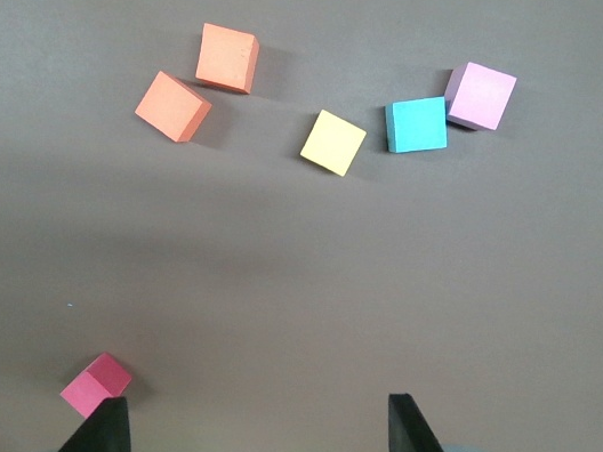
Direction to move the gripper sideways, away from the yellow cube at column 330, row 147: left.
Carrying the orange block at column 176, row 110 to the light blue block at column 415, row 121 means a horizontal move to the right in the frame.
